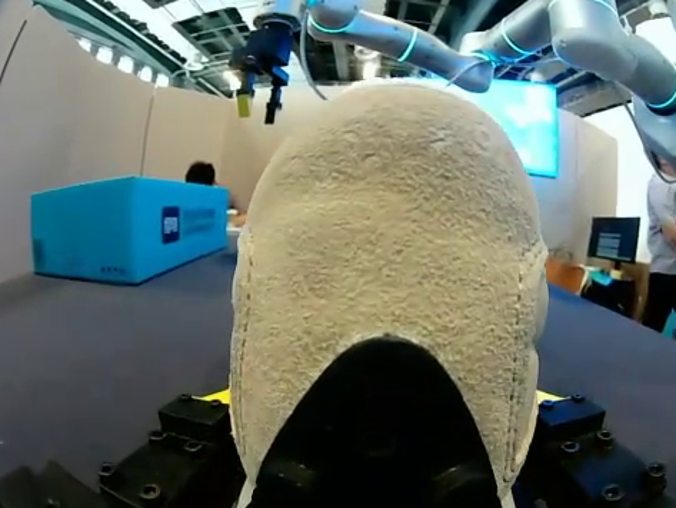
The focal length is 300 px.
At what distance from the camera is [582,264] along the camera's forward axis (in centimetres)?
199.5

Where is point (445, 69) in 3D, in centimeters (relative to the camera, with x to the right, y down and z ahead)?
(23.9, -45.1, 59.8)

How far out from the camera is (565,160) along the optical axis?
6.106 feet

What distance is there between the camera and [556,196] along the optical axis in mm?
1883

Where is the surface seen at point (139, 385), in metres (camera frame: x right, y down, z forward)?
(-0.123, 0.075, 0.141)

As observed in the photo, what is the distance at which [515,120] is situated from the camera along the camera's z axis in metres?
1.547

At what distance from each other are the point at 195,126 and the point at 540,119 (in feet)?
8.600

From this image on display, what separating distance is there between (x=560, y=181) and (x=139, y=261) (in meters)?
2.600

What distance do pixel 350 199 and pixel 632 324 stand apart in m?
0.399

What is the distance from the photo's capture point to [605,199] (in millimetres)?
1986

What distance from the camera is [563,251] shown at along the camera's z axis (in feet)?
4.964

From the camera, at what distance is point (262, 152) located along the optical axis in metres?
2.393

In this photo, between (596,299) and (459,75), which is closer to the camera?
(459,75)

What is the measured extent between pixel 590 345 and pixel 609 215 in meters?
3.020

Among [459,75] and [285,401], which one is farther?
[459,75]

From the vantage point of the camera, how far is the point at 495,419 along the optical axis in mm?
43

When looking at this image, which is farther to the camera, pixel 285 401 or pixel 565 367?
pixel 565 367

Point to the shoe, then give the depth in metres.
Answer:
[386, 233], 0.050 metres
